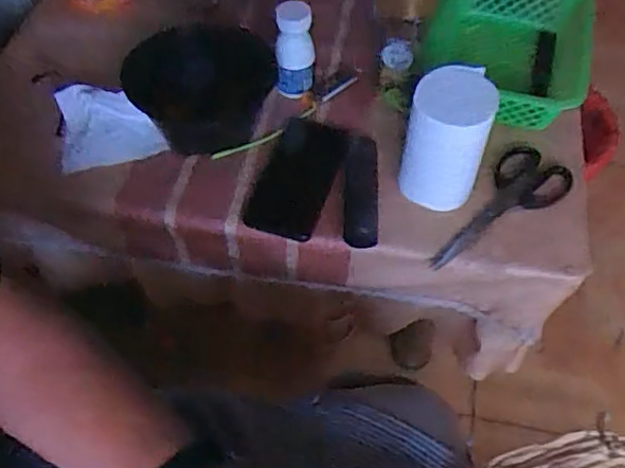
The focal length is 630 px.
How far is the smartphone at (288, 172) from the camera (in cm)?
69.5
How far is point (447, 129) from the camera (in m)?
0.61
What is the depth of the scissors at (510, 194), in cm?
67.2
